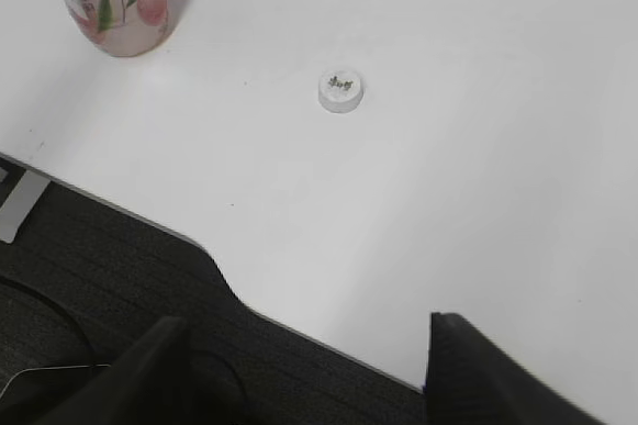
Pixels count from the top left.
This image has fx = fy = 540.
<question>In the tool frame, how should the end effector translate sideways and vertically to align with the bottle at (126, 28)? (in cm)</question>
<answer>You'd move 11.8 cm left and 5.4 cm up.</answer>
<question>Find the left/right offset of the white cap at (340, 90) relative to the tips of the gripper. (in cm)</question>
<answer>Estimate: 2.6 cm right.</answer>
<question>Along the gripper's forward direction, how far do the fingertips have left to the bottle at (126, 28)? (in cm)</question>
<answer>It's 29.9 cm.</answer>
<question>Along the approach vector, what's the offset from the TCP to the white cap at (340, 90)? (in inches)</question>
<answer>10.7 in from the fingertips.</answer>
